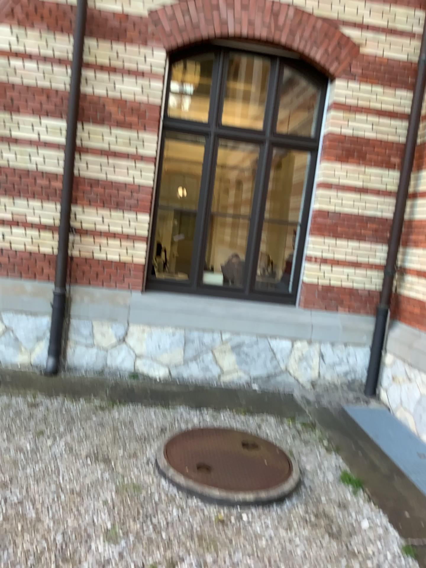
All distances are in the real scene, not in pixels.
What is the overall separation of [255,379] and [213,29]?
3492 mm

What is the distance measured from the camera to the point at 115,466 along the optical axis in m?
3.00

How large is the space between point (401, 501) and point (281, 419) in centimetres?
129

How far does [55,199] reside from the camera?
14.9ft

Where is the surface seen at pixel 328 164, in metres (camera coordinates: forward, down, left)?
(4.86, -1.17, -1.20)

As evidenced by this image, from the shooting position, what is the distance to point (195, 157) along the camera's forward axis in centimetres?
491

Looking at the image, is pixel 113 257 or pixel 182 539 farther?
pixel 113 257

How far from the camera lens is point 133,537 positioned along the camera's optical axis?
2369mm

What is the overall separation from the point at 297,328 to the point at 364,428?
3.94 ft

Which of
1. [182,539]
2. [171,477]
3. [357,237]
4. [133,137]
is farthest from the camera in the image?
[357,237]

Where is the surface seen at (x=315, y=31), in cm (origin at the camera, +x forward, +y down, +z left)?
(470, -247, -103)

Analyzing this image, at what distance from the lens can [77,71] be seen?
14.4 ft

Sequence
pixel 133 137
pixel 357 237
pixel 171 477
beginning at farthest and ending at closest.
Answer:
pixel 357 237 > pixel 133 137 > pixel 171 477

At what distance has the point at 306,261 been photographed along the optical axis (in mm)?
4910

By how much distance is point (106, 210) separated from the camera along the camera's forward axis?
15.2ft

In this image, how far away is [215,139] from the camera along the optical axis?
4906 mm

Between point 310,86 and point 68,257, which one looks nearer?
point 68,257

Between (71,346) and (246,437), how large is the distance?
2.08m

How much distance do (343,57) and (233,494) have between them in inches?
165

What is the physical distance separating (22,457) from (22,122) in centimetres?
308

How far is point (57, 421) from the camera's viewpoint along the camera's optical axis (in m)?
3.56

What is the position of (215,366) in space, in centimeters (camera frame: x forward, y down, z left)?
(482, 91, -3)

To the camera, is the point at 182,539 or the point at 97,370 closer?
the point at 182,539
